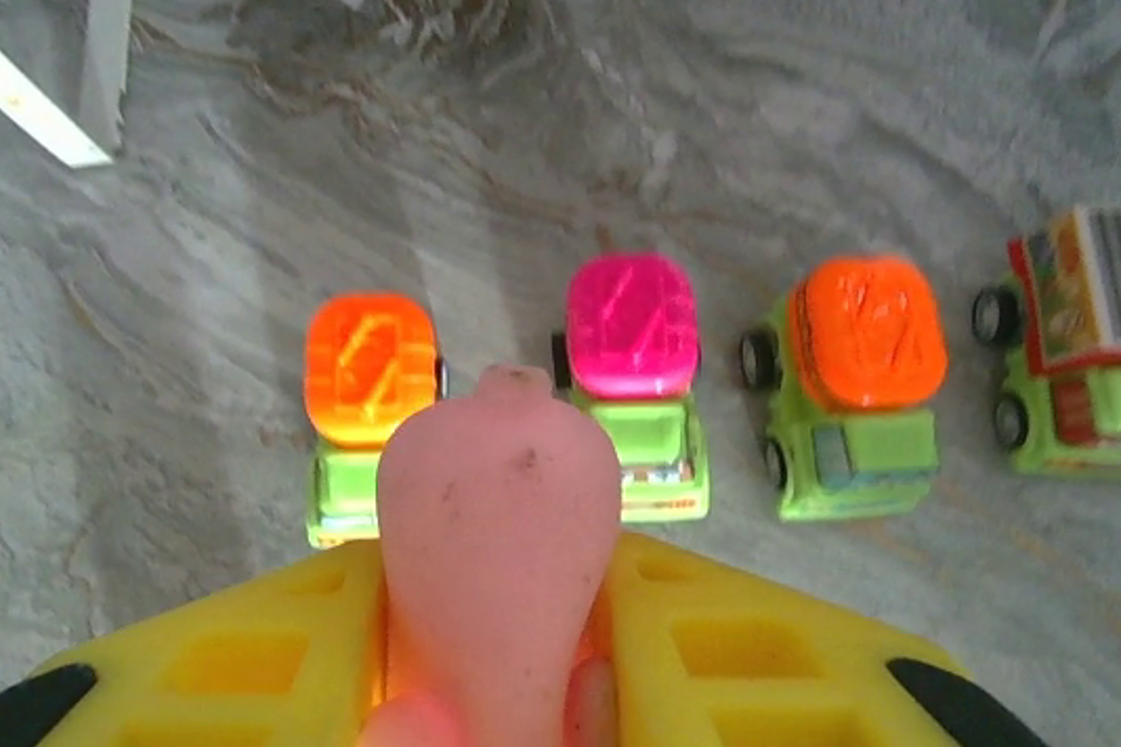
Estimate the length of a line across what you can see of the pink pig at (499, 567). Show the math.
True size ≈ 2.1 cm
Edge pixels: (384, 565), (606, 569)
Size in pixels = √((606 - 384)² + (569 - 565)²) = 222 px
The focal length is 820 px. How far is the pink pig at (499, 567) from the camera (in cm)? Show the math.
Distance from the camera = focal length × true size / size in pixels = 820 × 2.1 / 222 = 7.8 cm
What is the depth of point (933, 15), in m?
0.213
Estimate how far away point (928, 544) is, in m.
0.172
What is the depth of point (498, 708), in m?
0.070
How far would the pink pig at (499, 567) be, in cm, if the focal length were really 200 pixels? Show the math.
Distance from the camera = focal length × true size / size in pixels = 200 × 2.1 / 222 = 1.9 cm
